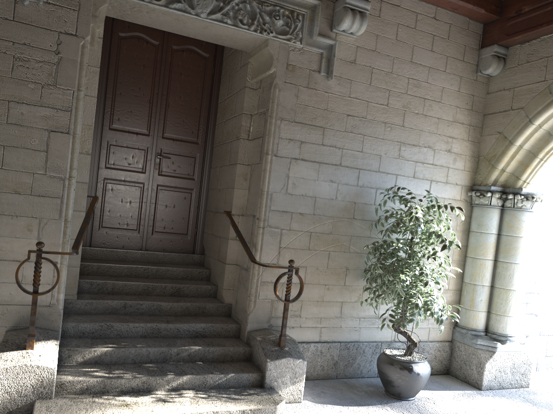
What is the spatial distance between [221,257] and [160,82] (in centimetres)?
170

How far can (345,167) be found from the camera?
379cm

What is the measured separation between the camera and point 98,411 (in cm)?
259

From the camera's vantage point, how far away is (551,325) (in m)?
4.85

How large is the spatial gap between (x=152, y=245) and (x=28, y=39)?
2.04 m

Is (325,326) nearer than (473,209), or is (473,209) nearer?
(325,326)

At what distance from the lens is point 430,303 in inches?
131

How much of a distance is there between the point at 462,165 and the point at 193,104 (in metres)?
2.52

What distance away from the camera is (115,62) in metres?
4.16

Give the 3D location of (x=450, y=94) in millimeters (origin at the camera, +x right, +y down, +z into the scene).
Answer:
(1509, -1168, 4144)

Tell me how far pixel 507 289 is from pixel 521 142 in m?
1.25

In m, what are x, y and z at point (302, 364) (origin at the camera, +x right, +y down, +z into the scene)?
(0.18, 0.93, 3.30)

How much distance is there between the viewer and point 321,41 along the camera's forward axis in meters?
3.59

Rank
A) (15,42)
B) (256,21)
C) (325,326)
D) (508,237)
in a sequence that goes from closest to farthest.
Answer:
(15,42) < (256,21) < (325,326) < (508,237)

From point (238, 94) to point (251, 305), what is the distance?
68.7 inches

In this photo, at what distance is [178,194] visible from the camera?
4.48 metres

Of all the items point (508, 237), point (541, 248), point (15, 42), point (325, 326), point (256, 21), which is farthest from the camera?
point (541, 248)

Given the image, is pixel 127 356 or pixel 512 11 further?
pixel 512 11

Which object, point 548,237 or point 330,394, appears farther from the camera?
point 548,237

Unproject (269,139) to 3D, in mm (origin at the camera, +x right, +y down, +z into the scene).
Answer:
(-54, -660, 3526)

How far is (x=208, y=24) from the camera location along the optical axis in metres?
3.31

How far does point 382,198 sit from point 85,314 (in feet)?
8.09

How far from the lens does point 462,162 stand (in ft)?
14.0
